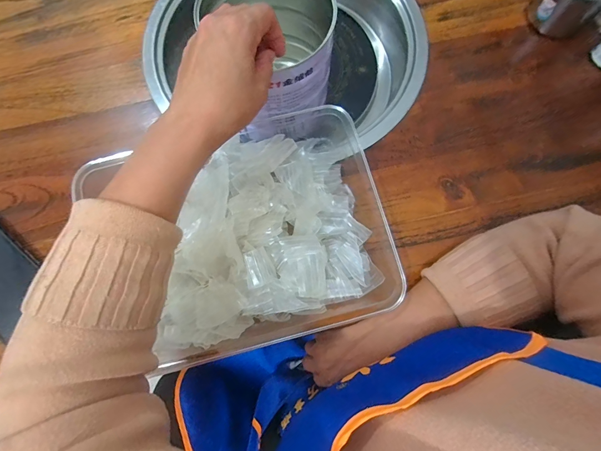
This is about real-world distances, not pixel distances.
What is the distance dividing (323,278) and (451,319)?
12.9 centimetres

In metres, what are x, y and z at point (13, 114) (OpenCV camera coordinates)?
(-0.385, -0.149, 0.424)

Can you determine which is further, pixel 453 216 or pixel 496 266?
pixel 453 216

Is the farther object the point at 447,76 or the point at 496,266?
the point at 447,76

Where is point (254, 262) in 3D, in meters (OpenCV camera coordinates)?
(-0.046, 0.037, 0.318)

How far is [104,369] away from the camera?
0.612 feet

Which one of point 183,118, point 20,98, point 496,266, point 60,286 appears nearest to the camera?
point 60,286

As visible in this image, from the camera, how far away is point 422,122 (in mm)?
412

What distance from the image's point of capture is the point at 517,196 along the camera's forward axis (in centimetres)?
38.5

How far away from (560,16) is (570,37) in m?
0.041

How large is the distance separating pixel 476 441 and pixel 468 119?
0.376 meters

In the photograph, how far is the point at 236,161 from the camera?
35.8 cm

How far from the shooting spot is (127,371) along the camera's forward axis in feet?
0.651

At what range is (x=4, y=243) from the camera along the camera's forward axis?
37.4cm

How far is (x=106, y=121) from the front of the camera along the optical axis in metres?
0.421

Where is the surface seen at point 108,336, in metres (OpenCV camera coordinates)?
(-0.117, 0.068, 0.194)

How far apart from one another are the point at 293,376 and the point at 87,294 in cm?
37.0

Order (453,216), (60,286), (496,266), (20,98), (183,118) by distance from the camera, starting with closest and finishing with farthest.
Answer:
(60,286) < (183,118) < (496,266) < (453,216) < (20,98)

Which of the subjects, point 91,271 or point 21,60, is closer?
point 91,271

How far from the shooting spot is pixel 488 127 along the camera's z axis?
0.413 meters

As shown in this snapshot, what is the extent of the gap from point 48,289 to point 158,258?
62 mm

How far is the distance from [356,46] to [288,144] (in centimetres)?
26.4

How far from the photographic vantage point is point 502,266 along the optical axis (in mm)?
302
